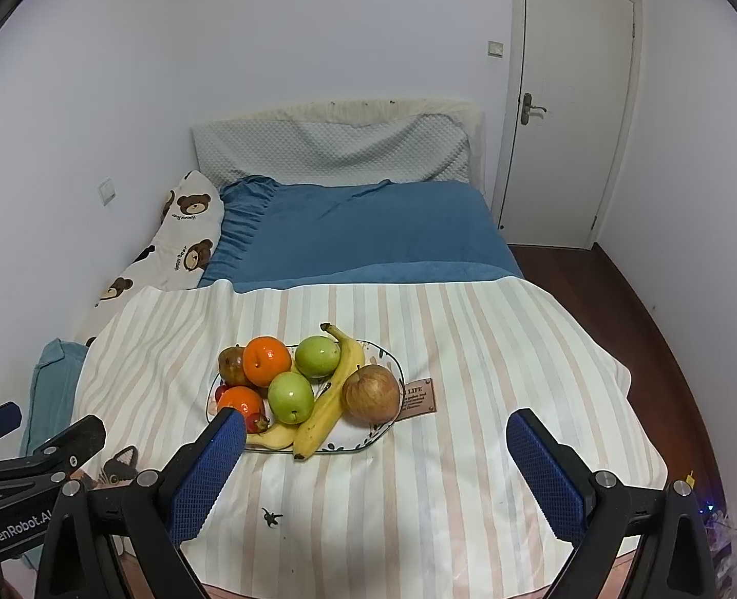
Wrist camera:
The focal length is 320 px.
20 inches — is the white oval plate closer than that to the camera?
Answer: yes
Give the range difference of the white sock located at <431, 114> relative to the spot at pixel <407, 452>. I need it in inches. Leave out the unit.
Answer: no white sock visible
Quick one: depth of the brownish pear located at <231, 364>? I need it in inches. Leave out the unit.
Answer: 15.0
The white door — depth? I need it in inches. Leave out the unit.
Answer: 51.6
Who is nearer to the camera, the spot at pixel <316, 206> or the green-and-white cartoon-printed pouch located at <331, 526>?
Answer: not visible
